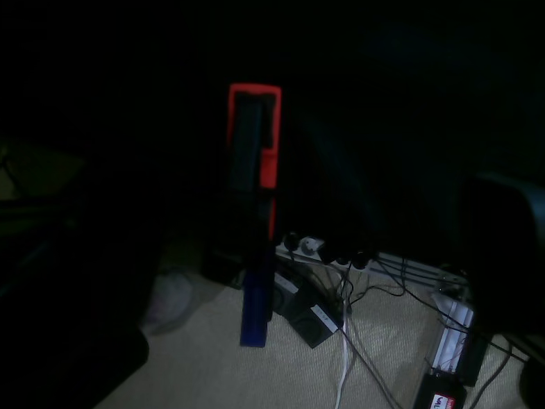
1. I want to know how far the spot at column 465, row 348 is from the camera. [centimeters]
roughly 90.6 centimeters
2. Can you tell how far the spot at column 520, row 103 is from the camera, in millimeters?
roughly 196 millimeters
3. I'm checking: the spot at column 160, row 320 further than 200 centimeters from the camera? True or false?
false
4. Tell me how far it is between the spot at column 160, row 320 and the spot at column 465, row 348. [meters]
roughly 0.816 meters
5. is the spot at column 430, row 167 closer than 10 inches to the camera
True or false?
true
